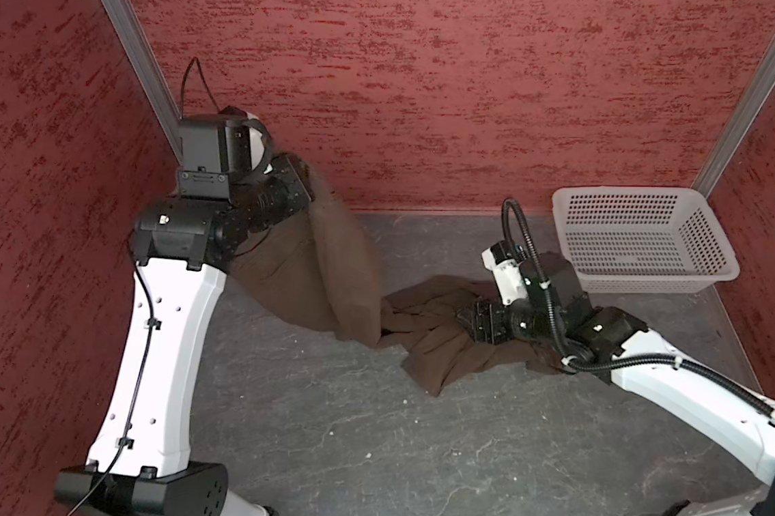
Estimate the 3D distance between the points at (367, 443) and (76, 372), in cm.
48.5
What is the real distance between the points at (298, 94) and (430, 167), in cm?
33.0
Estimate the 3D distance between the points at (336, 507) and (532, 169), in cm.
81.4
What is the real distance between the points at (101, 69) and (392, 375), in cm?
74.7
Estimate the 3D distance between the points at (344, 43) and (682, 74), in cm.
66.7
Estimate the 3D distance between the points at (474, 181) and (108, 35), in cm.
77.4
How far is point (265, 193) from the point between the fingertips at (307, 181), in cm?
14.9
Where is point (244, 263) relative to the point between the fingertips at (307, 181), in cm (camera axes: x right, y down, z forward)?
-12.8, 11.9, 9.9
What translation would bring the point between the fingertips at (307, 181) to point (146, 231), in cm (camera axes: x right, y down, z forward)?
-8.1, 8.7, -26.1
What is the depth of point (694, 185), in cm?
119.9
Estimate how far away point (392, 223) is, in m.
1.21
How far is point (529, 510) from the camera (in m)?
0.81
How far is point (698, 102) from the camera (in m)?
1.04
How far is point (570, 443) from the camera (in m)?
0.88
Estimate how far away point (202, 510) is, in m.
0.45
